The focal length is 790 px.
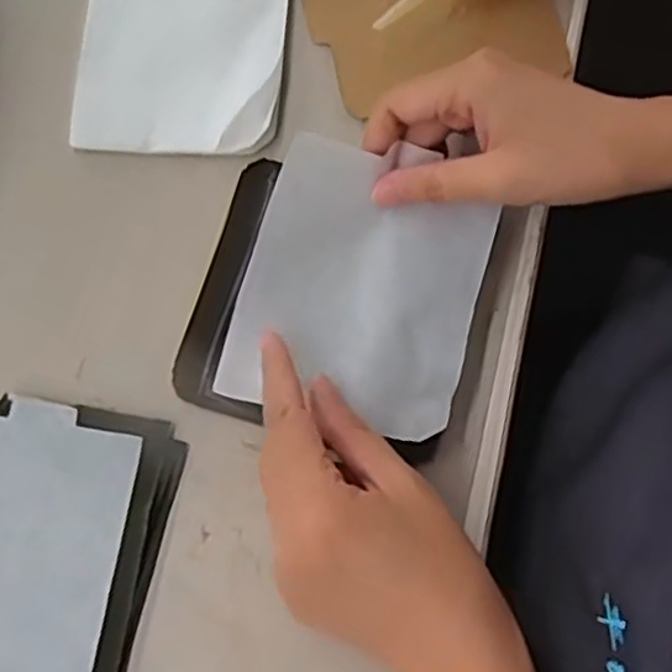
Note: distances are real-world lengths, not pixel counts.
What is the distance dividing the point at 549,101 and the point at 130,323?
0.223 m

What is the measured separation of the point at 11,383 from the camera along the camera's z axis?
384 mm

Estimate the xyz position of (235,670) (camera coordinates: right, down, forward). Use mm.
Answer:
(-44, 147, 360)

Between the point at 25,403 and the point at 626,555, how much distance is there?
10.69 inches

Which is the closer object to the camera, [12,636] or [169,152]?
[12,636]

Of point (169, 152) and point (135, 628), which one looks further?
point (169, 152)

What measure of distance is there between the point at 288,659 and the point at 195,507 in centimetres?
7.9

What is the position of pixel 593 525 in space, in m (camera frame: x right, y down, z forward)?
(0.100, 0.073, 0.307)

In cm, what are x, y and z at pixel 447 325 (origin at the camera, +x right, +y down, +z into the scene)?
(5.2, -0.5, 36.2)

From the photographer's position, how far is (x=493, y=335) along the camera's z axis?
0.392m

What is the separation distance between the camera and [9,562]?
36.7cm

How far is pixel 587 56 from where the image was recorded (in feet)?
2.257

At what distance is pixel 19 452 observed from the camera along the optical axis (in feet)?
1.229

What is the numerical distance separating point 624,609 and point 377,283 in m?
0.165

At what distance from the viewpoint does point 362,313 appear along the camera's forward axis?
1.174 ft

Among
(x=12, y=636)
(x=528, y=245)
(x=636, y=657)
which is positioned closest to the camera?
(x=636, y=657)

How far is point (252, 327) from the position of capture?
0.358m

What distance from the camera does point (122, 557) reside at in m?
0.372

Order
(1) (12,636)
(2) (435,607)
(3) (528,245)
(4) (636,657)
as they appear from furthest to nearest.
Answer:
(3) (528,245)
(1) (12,636)
(2) (435,607)
(4) (636,657)

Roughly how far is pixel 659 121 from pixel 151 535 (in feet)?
0.955

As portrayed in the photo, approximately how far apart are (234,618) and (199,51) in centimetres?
28.4

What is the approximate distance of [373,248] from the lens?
356mm

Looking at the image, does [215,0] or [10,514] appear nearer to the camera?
[10,514]
